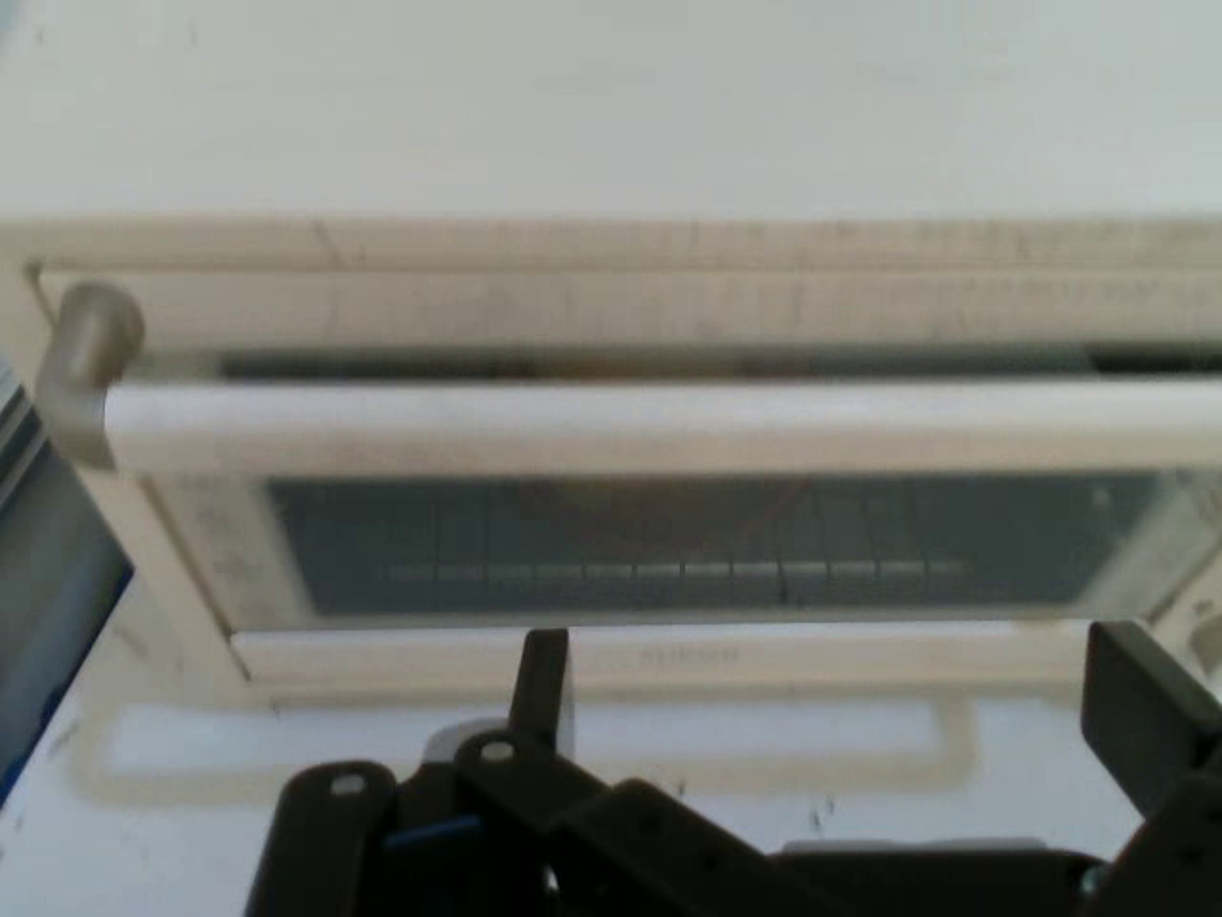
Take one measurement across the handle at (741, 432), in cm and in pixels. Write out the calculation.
Physical size ≈ 29.2 cm
Edges: (43, 372), (1160, 468)
Size in the image = √((1160 − 43)² + (468 − 372)²) = 1121 px
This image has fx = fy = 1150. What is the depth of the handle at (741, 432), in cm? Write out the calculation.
Depth = focal length × physical size ÷ size in the image = 1150 × 29.2 ÷ 1121 = 30.0 cm
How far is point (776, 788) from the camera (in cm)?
53.9
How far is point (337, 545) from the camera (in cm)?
43.8
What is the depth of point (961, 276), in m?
0.321
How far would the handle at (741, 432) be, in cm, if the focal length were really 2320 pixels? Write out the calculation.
Depth = focal length × physical size ÷ size in the image = 2320 × 29.2 ÷ 1121 = 60.4 cm
